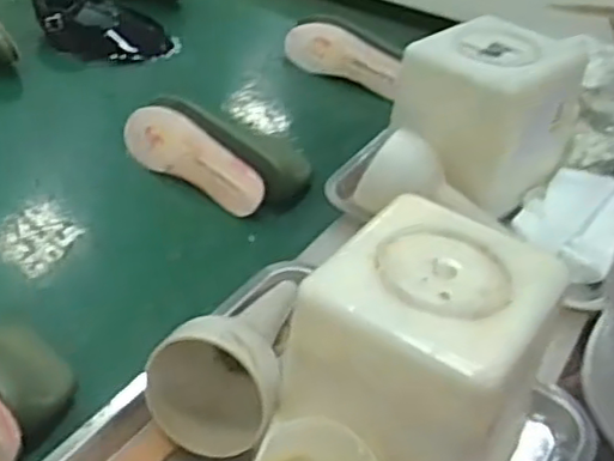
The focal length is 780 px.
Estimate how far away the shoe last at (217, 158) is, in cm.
92.7
